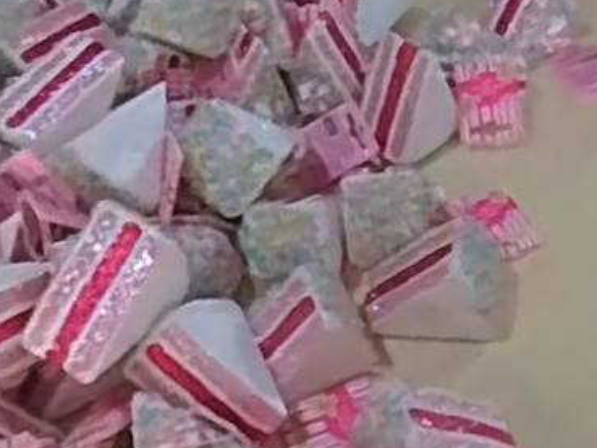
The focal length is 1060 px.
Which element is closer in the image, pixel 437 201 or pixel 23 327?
pixel 23 327

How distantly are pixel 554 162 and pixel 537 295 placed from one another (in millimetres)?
112

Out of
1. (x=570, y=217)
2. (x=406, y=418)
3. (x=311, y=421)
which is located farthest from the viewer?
(x=570, y=217)

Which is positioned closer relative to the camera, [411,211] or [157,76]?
[411,211]

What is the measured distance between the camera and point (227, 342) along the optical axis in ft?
2.081

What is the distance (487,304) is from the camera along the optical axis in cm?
63.4

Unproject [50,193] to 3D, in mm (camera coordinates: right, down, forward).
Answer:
(-158, -20, 695)

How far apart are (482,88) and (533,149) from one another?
0.203 ft

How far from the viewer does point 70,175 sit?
69.8 cm

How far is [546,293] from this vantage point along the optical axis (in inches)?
27.90

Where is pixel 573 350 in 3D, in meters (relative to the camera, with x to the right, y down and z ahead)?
(0.180, 0.083, 0.685)

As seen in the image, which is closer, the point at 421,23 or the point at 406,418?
the point at 406,418

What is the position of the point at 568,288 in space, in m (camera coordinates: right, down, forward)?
(0.182, 0.044, 0.702)

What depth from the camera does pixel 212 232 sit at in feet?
2.257

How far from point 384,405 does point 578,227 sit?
223 millimetres

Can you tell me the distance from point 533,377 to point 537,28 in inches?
11.99

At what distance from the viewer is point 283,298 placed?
0.655 meters

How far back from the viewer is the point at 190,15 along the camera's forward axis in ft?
2.506

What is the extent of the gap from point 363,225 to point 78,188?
188 millimetres

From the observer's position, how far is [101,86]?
73.4 centimetres

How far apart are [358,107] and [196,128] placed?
14.0cm

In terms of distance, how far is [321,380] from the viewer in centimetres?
64.7

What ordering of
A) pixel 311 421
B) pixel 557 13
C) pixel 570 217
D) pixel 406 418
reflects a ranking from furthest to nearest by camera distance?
pixel 557 13 → pixel 570 217 → pixel 311 421 → pixel 406 418
